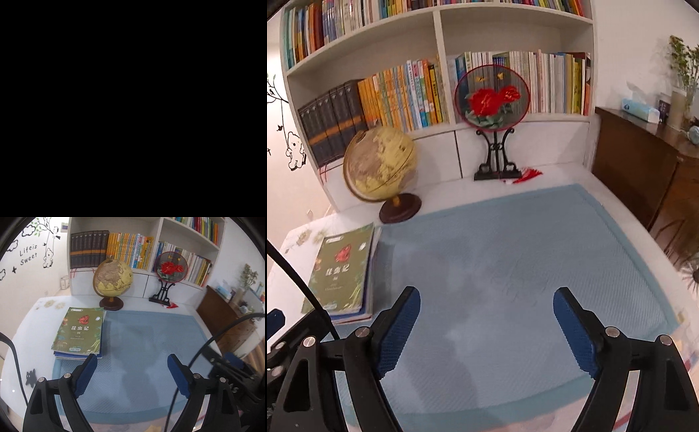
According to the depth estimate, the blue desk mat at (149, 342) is 41 cm from the camera.
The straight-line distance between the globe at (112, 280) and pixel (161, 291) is 36 cm.
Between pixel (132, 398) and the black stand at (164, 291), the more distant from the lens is the black stand at (164, 291).
